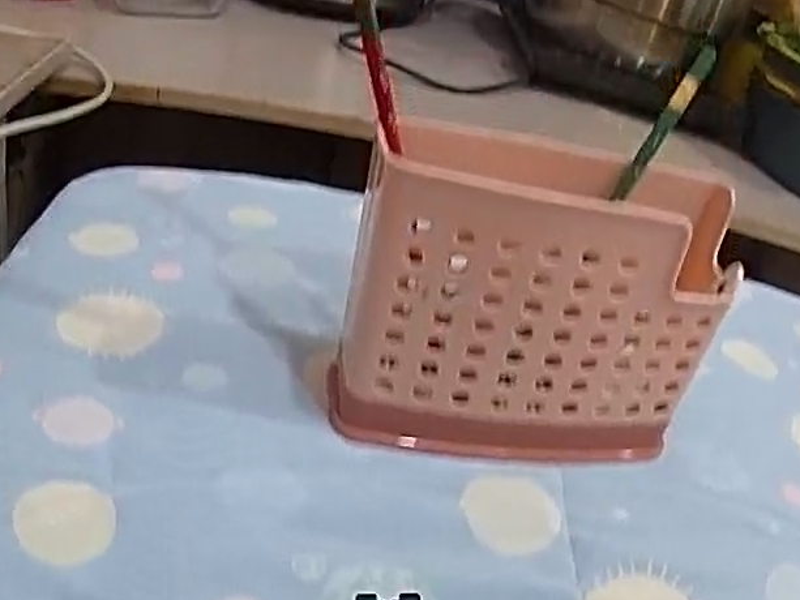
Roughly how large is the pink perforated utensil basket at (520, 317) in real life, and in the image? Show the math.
Actual span ≈ 15.9 cm
Edge pixels: (510, 458), (569, 146)
Span in pixels = √((569 - 510)² + (458 - 146)²) = 318 px
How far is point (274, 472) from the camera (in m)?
0.366
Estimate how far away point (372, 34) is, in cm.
31.9
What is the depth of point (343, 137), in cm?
66.7
